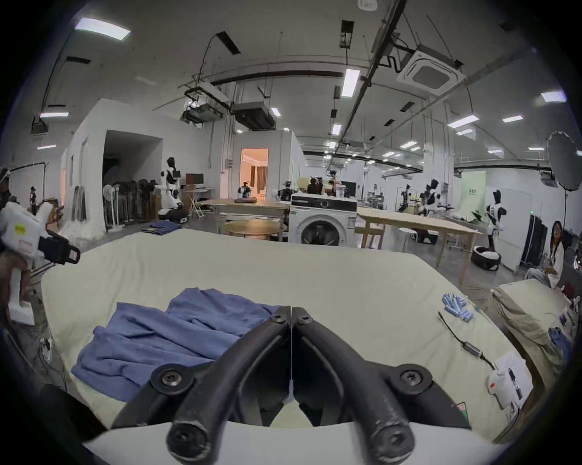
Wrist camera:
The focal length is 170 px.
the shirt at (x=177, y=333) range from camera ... 0.29 metres
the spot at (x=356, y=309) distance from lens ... 0.48 metres
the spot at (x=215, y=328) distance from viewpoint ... 0.34 metres
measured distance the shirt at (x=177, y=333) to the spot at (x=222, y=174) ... 6.42 metres
